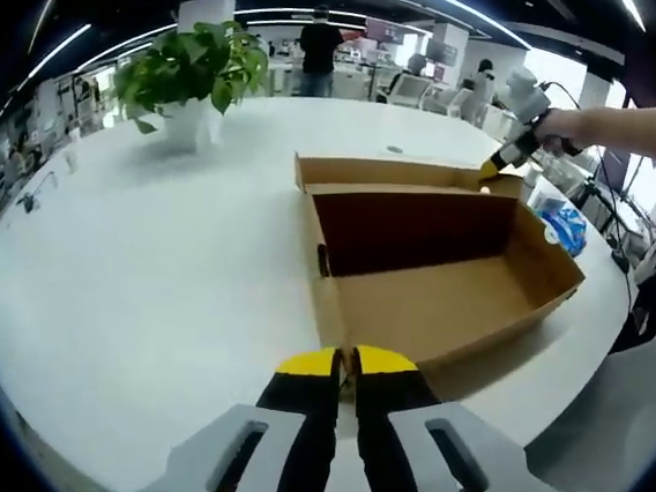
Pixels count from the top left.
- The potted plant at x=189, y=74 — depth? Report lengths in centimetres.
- It's about 31.0 cm away.
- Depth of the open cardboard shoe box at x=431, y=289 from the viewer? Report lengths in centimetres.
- I'd say 23.7 cm.
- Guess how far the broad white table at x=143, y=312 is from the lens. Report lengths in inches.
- Roughly 7.8 in from the viewpoint.
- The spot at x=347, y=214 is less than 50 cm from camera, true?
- Yes
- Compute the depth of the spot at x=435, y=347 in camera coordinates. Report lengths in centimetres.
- Close to 18.9 cm.
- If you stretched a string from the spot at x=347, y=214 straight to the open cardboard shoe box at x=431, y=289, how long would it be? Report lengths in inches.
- Close to 4.7 in.
